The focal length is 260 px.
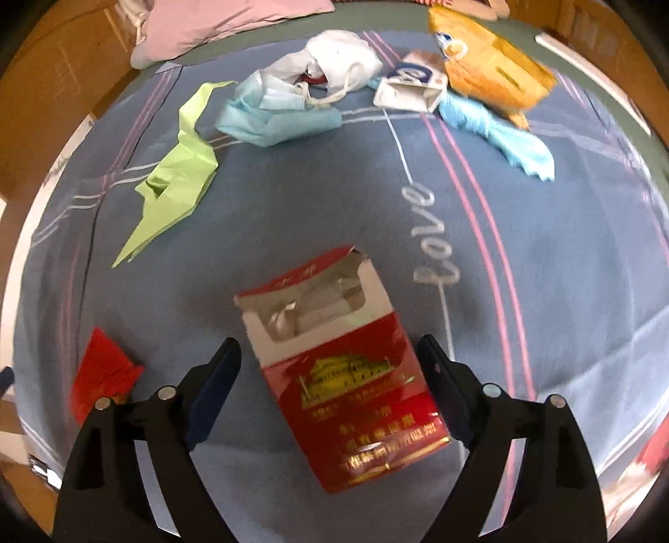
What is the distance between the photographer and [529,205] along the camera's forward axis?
13.5cm

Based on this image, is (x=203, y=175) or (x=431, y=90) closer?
(x=431, y=90)

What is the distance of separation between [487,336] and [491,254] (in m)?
0.048

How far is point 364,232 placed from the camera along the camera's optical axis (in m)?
0.141

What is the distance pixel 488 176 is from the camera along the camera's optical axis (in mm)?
147

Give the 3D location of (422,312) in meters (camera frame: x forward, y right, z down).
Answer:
(0.121, 0.045, 0.020)

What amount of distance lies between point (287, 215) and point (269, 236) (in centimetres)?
1.7

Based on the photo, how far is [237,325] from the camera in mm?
129

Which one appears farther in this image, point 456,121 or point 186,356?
point 456,121

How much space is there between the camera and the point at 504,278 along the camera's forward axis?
0.397 ft

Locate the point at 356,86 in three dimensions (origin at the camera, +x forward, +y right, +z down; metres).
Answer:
(0.176, 0.021, -0.156)

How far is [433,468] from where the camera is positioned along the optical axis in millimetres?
90

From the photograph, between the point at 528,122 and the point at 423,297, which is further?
the point at 528,122

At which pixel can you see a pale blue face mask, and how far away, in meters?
(275,112), 0.154 meters

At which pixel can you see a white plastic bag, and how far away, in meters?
(343,58), 0.156 meters

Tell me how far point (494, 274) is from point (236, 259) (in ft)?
0.484

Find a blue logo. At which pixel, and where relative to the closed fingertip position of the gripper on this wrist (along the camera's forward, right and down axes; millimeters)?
(416, 72), offset (3, 58, -175)

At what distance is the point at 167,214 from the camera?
14.5 cm

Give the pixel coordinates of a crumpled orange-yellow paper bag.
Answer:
(494, 62)

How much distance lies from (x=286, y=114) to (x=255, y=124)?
0.024m

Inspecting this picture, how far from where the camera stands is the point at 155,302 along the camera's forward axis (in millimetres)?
139
